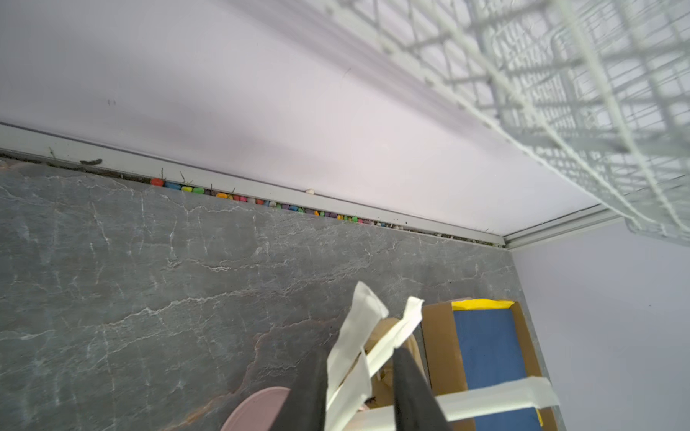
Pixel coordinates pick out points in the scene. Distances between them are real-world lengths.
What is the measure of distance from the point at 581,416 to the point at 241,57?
2.670ft

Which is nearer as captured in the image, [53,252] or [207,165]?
[53,252]

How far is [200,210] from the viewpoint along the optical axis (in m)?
0.268

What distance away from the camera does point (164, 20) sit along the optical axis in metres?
0.171

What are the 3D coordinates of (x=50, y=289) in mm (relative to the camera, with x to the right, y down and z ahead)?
(-211, 50, 195)

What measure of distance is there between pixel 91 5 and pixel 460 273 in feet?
1.737

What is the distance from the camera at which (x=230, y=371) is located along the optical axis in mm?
233

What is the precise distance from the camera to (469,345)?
364 millimetres

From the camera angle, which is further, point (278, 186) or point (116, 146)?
point (278, 186)

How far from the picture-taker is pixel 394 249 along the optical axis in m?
0.402

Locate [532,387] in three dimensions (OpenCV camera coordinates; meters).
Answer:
(0.103, 0.088, 0.137)

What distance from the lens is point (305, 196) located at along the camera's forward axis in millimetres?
357

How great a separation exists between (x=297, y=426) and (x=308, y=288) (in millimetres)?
244

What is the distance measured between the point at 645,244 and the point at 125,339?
2.625 ft

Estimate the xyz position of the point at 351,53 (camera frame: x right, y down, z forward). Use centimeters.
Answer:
(0.6, -11.9, 20.2)

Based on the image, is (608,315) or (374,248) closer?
(374,248)

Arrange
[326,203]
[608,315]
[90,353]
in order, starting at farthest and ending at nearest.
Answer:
[608,315] > [326,203] > [90,353]

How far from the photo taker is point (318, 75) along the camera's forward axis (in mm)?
216

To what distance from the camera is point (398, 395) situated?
8.3 centimetres

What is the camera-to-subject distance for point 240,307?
0.256 meters

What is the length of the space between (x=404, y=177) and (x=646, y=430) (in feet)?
2.016

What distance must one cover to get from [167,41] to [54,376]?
0.224m

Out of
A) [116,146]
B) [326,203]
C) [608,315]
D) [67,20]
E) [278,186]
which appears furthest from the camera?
[608,315]
